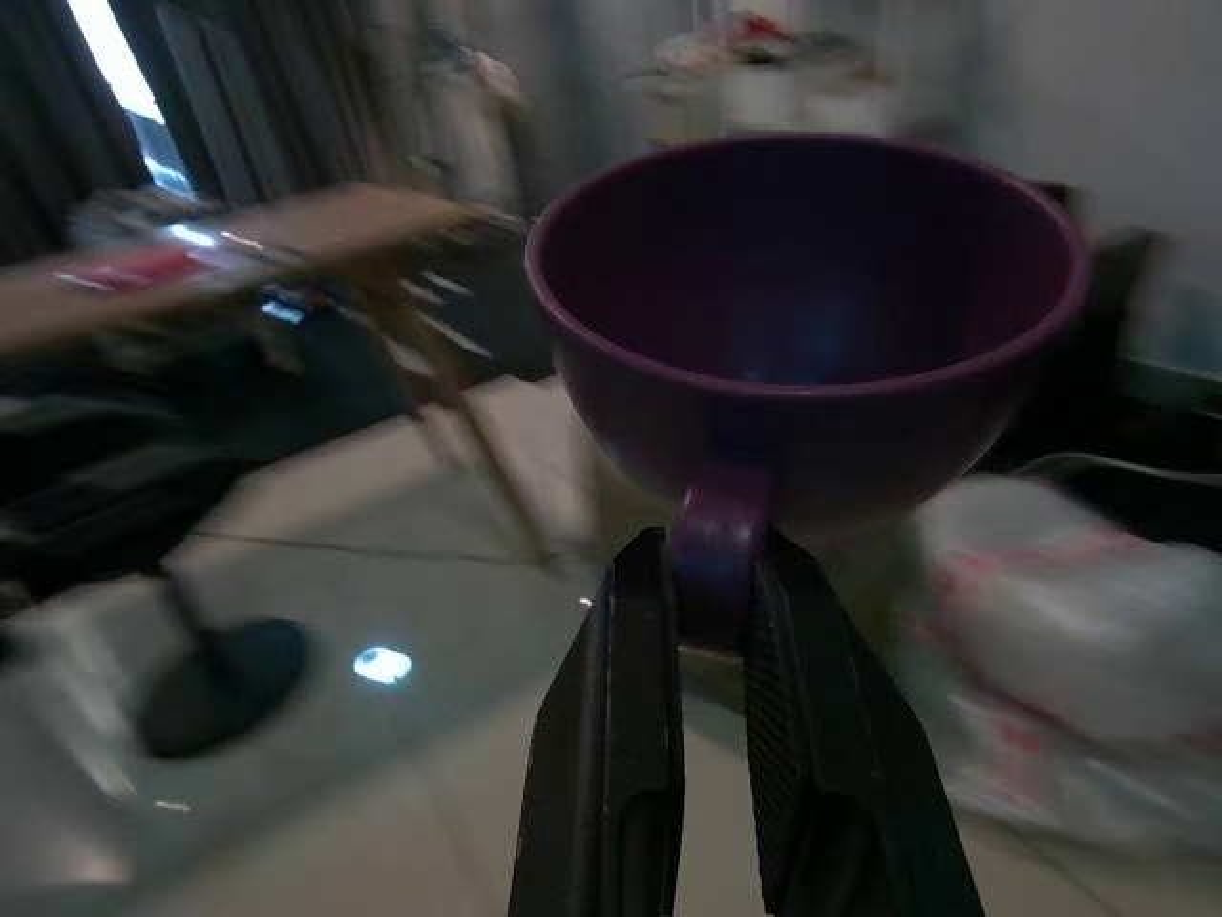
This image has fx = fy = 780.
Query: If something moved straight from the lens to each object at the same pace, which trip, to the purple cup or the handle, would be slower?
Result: the purple cup
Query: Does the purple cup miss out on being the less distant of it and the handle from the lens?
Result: yes
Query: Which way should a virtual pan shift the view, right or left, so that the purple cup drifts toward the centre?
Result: right
